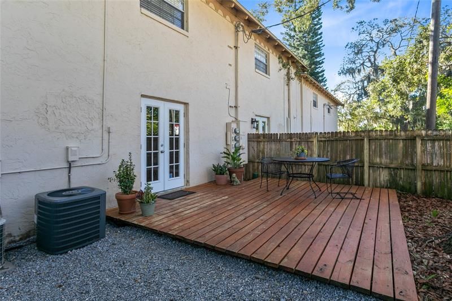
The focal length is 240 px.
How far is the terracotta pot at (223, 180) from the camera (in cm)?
614.1
